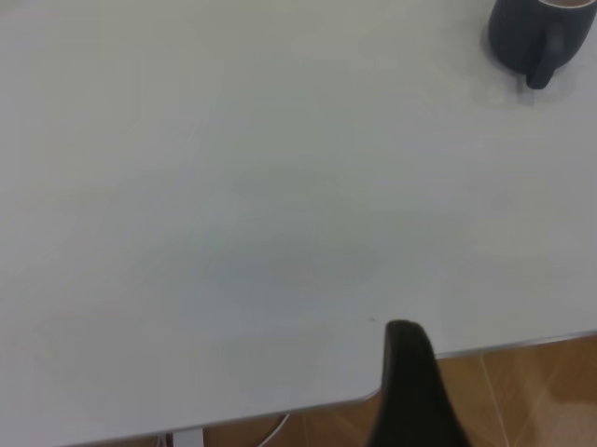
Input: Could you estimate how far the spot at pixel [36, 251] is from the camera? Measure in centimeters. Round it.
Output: 49 centimeters.
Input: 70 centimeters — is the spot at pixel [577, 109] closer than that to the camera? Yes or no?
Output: Yes.
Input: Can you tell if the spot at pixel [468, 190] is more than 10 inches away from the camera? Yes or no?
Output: Yes.
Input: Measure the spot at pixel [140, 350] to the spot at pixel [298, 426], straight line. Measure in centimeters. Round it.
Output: 78 centimeters.
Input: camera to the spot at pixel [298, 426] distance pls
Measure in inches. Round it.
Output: 46 inches.
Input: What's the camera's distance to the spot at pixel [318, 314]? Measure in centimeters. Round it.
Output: 46 centimeters.
